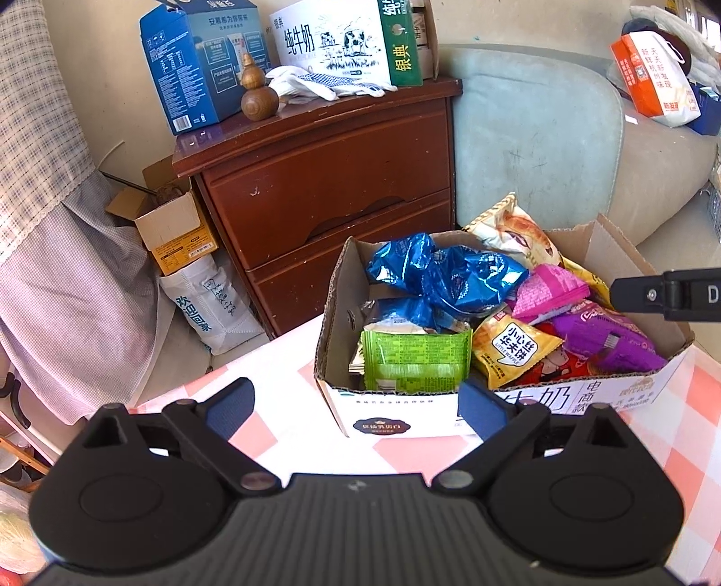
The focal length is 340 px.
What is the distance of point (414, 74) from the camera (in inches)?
16.28

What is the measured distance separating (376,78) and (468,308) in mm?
420

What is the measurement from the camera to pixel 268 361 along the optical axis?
33.6 centimetres

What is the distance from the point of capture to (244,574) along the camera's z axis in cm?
3.5

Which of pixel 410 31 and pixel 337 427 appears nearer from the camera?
pixel 337 427

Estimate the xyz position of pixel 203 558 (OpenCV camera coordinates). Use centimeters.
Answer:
(-2.4, 4.0, 3.7)

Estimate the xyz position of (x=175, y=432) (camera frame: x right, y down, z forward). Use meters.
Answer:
(-0.048, 0.035, 0.075)

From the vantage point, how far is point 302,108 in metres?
0.42

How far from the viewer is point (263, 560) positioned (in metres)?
0.04

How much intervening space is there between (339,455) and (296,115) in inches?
16.24

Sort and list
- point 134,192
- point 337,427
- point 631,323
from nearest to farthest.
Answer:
1. point 631,323
2. point 337,427
3. point 134,192

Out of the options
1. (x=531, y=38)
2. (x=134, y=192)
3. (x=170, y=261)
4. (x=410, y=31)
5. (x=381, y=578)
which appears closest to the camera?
(x=381, y=578)

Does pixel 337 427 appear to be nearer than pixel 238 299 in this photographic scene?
Yes

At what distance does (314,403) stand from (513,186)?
463mm

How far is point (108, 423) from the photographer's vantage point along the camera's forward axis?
72 millimetres

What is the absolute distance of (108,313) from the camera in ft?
1.55

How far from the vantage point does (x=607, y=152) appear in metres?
0.31

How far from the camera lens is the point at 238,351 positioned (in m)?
0.77

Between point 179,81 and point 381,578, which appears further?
point 179,81

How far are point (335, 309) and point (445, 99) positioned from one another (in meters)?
0.47

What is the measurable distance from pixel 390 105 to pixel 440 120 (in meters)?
0.12

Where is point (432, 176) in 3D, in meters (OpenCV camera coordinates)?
(0.145, -0.237, 0.594)

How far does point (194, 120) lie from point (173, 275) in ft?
1.00
